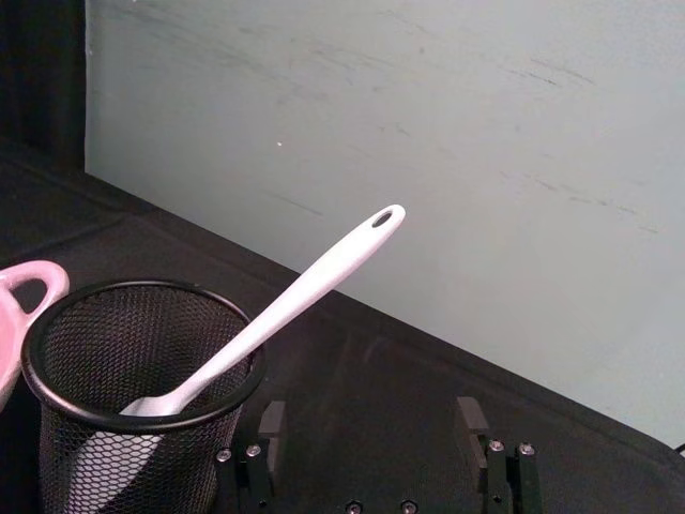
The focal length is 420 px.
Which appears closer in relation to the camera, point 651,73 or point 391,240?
point 651,73

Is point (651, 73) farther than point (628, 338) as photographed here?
No

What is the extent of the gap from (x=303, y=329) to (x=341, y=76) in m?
0.455

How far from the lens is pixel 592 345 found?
2.257ft

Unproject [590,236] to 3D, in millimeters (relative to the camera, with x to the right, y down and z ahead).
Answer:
(374, -32, 630)

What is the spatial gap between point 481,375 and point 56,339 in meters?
0.333

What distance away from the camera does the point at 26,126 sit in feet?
2.566

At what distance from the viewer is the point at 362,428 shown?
30.0 centimetres

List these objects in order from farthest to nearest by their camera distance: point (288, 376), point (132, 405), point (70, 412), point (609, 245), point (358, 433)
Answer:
point (609, 245) > point (288, 376) > point (358, 433) > point (132, 405) > point (70, 412)

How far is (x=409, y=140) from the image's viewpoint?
66.4 centimetres

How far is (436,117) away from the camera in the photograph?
2.100 ft

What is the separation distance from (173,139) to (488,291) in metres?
0.639

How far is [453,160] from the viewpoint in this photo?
2.146 feet

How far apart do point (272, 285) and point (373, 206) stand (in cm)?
35.4

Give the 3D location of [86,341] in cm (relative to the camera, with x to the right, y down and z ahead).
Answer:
(-11.3, 3.7, 18.4)

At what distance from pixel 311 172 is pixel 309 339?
43.2 cm

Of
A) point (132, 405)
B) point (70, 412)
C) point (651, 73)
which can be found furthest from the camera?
point (651, 73)

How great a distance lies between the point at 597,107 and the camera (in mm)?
570

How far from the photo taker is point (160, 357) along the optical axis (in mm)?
214

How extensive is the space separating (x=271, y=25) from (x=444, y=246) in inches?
17.91

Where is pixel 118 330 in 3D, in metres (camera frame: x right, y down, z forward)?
(-0.105, 0.034, 0.196)

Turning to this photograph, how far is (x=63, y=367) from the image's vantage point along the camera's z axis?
0.570 ft
